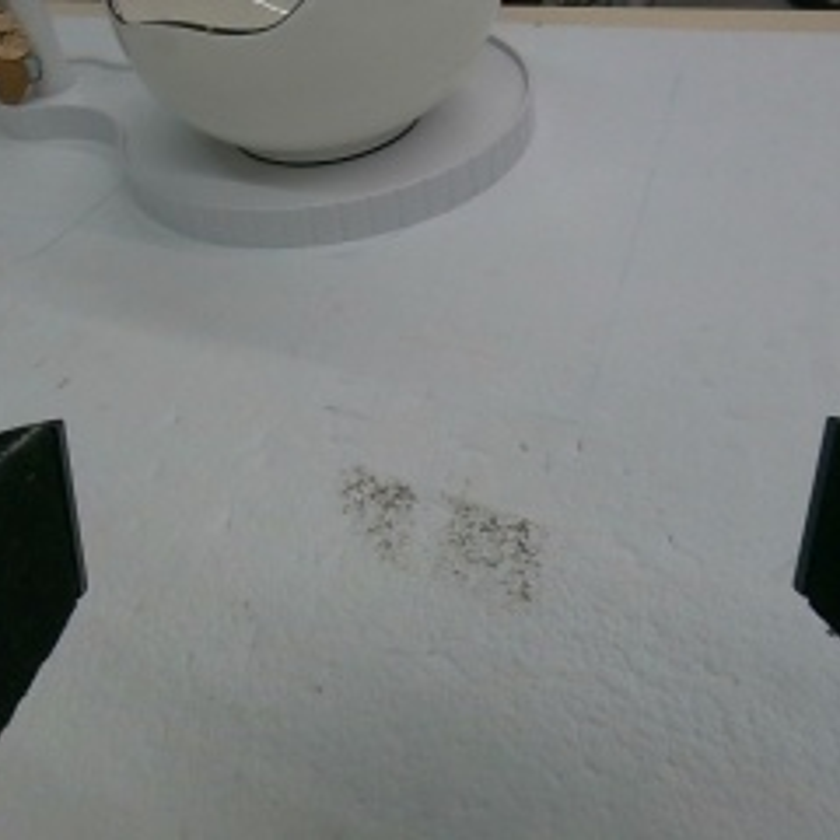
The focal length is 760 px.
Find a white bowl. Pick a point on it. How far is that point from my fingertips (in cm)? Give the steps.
Where the fingertips would meet: at (416, 463), depth ≈ 11.2 cm
White bowl: at (302, 78), depth ≈ 22.5 cm
Ahead = object depth - fingertip depth = 22.5 - 11.2 = 11.3 cm
Right of the fingertips ≈ -2.5 cm
Down from the fingertips ≈ -10.7 cm
Straight-line distance = √(ahead² + right² + down²) = √(11.3² + (-2.5)² + (-10.7)²) = 15.8 cm
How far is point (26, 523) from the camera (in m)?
0.079
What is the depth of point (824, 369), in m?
0.193
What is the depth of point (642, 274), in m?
0.229
